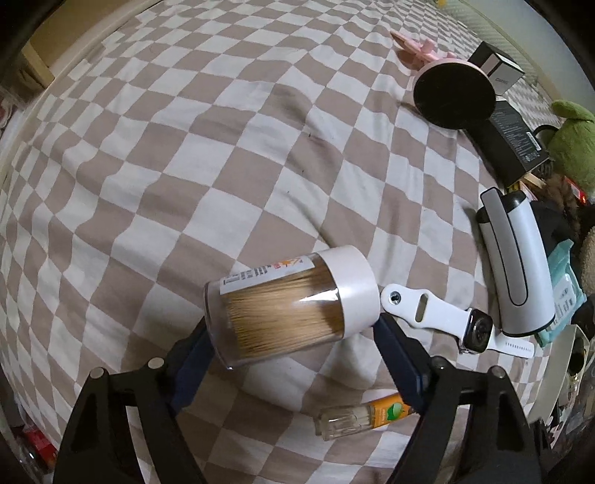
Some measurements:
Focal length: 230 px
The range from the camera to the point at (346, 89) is 17.7 cm.
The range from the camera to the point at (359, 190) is 15.9 cm.
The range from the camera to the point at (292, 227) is 14.8 cm.
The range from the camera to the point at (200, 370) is 8.4 cm.
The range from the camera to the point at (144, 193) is 12.9 cm.
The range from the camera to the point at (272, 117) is 15.6 cm.
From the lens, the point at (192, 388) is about 7.3 cm away.
